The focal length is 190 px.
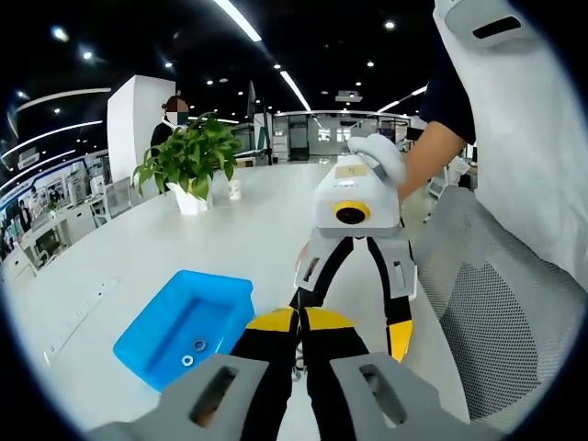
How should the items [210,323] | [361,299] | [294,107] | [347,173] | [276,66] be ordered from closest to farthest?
[347,173] → [210,323] → [361,299] → [276,66] → [294,107]

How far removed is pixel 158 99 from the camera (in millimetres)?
2171

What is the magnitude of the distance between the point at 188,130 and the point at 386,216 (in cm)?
66.9

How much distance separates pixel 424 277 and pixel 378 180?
0.260 metres

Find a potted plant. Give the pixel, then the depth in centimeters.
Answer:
[187, 161], 50.9 centimeters

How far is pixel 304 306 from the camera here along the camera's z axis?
171 mm

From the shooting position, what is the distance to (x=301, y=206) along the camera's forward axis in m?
0.633

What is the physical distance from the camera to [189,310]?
231mm

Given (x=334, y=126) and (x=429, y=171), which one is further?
(x=334, y=126)

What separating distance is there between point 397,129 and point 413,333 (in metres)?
6.176

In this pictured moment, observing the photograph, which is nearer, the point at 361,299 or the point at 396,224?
the point at 396,224

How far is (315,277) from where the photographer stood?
0.583 feet

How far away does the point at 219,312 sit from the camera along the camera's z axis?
9.22 inches

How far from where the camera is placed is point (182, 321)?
0.210m

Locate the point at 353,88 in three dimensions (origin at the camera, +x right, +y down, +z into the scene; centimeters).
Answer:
(145.9, -348.3, 406.2)

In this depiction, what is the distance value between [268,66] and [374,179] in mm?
4174

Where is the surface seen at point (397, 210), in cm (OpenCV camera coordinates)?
(8.2, -0.9, 14.5)

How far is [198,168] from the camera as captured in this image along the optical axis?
529 mm
